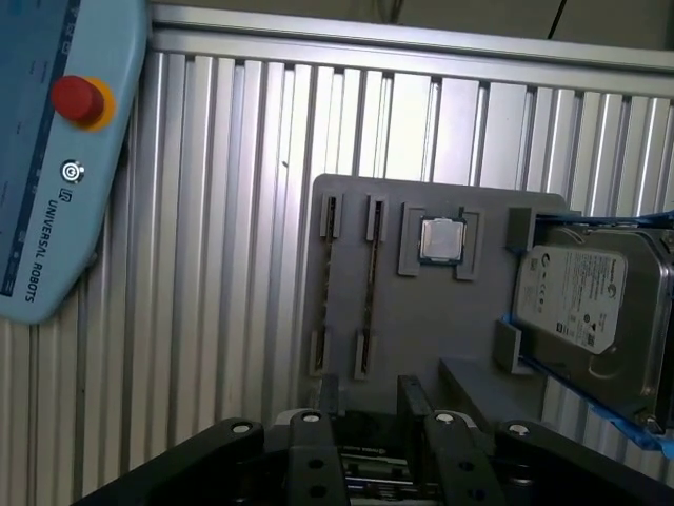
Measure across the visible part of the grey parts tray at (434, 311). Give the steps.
Real size ≈ 17.0 cm
Edge pixels: (306, 289), (510, 306)
Size in pixels = √((510 − 306)² + (306 − 289)²) = 205 px
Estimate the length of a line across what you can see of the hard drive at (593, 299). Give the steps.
Real size ≈ 10.2 cm
Edge pixels: (593, 226), (593, 401)
Size in pixels = 401 − 226 = 175 px
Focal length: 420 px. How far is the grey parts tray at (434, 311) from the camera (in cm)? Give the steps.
Depth = focal length × real size / size in pixels = 420 × 17.0 / 205 = 34.8 cm
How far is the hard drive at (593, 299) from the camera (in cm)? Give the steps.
Depth = focal length × real size / size in pixels = 420 × 10.2 / 175 = 24.5 cm
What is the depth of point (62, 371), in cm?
35.1
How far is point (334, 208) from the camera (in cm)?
32.7
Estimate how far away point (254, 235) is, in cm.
34.3
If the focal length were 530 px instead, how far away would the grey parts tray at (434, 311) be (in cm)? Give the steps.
Depth = focal length × real size / size in pixels = 530 × 17.0 / 205 = 44.0 cm
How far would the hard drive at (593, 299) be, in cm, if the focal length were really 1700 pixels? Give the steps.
Depth = focal length × real size / size in pixels = 1700 × 10.2 / 175 = 99.1 cm
